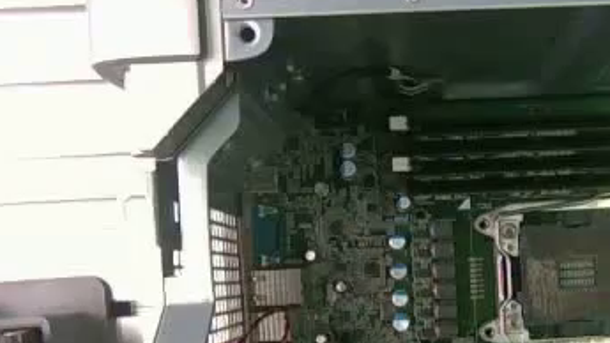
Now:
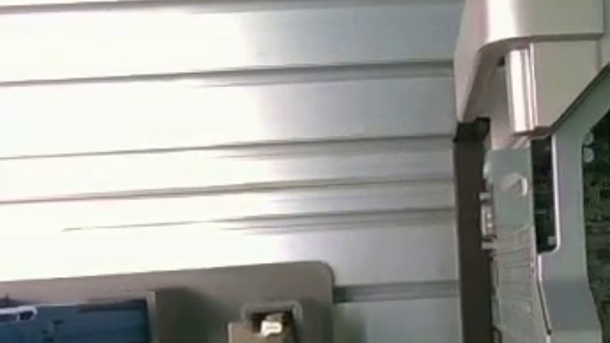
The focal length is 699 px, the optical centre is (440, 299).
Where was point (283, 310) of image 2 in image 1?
[31, 326]
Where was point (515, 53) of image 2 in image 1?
[126, 75]
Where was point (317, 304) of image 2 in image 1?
[89, 319]
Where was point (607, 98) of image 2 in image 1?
[233, 117]
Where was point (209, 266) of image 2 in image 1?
out of view
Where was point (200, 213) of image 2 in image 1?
out of view
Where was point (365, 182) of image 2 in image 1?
hidden
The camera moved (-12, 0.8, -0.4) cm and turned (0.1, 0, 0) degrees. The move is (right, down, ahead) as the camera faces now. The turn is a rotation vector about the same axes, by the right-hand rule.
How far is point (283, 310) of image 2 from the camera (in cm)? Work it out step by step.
Match in image 1: (31, 326)
Lens distortion: small
Corrected for the turn = (31, 326) rotated by (-0.1, 0, 0) degrees = (31, 327)
Shift in x = 31 - 283 = -252 px
Pixels from centre = 31 - 440 = -409 px
Depth = (focal length * move right - pixels from centre * move ahead) / shift = (699 * (-12) - (-409) * (-0.4)) / (-252) = (-8388 - 163.6) / (-252) = -8551.6 / (-252) = 33.9 cm
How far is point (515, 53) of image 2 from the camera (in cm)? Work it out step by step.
Match in image 1: (126, 75)
Lens distortion: small
Corrected for the turn = (126, 75) rotated by (-0.1, 0, 0) degrees = (126, 76)
Shift in x = 126 - 515 = -389 px
Pixels from centre = 126 - 440 = -314 px
Depth = (focal length * move right - pixels from centre * move ahead) / shift = (699 * (-12) - (-314) * (-0.4)) / (-389) = (-8388 - 125.6) / (-389) = -8513.6 / (-389) = 21.9 cm
